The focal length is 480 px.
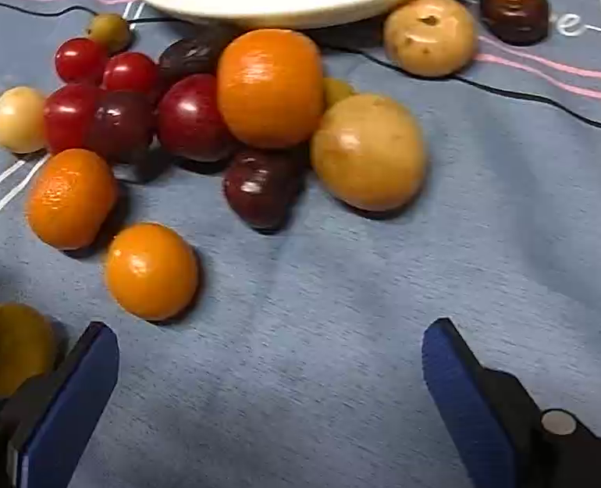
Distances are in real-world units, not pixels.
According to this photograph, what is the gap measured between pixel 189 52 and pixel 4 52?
0.624 feet

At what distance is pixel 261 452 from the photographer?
0.15 meters

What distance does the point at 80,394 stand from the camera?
0.09 meters

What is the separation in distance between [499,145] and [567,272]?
0.209ft

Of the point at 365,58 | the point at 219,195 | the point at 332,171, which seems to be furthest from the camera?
the point at 365,58

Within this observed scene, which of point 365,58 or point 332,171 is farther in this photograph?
point 365,58

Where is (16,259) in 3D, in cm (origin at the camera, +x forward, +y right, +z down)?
(20.6, -13.8, 1.0)

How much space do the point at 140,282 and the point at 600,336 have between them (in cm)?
17.2

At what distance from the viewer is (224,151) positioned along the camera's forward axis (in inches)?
7.95

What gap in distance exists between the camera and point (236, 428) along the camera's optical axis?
160 millimetres

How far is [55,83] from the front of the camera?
260mm

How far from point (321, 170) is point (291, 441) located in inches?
3.91

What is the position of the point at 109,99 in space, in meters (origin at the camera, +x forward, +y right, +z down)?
(0.191, -0.083, -0.062)

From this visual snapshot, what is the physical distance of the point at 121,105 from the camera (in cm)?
18.9

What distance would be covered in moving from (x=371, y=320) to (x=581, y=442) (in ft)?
0.35

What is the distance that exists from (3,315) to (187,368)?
0.08m

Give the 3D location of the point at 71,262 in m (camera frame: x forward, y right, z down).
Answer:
(0.201, -0.104, 0.010)

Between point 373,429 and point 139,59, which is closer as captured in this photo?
point 373,429

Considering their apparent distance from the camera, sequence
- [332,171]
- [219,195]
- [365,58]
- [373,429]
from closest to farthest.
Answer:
[373,429] → [332,171] → [219,195] → [365,58]

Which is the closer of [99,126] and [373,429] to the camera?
[373,429]

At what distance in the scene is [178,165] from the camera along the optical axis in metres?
0.22

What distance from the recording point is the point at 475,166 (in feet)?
0.63

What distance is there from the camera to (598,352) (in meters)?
0.15
